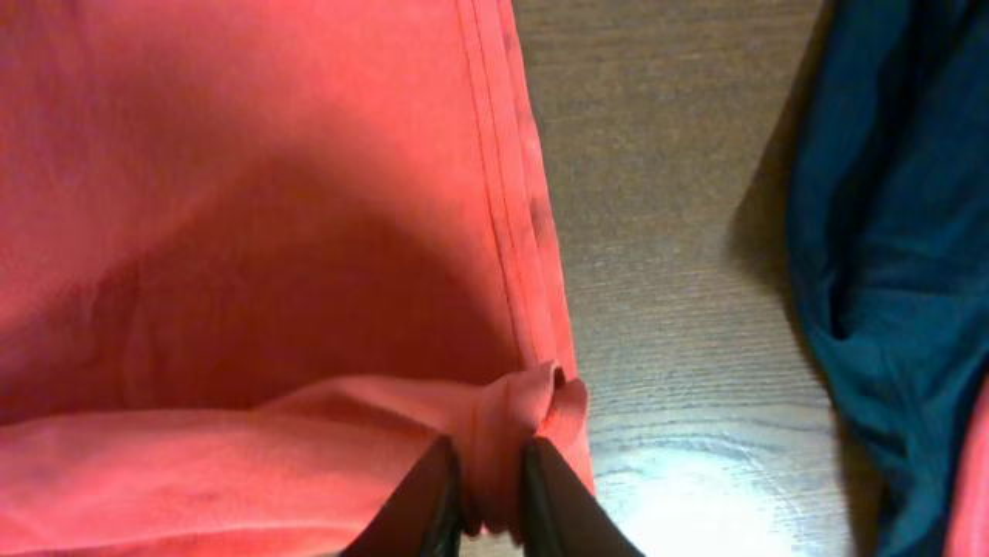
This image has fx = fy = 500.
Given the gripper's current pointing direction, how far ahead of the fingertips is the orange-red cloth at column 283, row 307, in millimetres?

In the pointing direction, the distance still to close between the jaws and the orange-red cloth at column 283, row 307 is 81 mm.

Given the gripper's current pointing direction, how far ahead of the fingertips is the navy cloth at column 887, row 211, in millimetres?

In the pointing direction, the distance still to close between the jaws and the navy cloth at column 887, row 211 is 108 mm.

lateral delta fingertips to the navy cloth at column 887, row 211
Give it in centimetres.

Measured left/right from the fingertips, the navy cloth at column 887, row 211 sits 14.8 cm right.

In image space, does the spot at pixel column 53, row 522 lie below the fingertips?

Yes.

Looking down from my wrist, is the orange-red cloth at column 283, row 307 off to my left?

Yes.

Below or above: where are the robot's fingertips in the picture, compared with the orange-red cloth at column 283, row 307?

In the picture, the robot's fingertips are below the orange-red cloth at column 283, row 307.

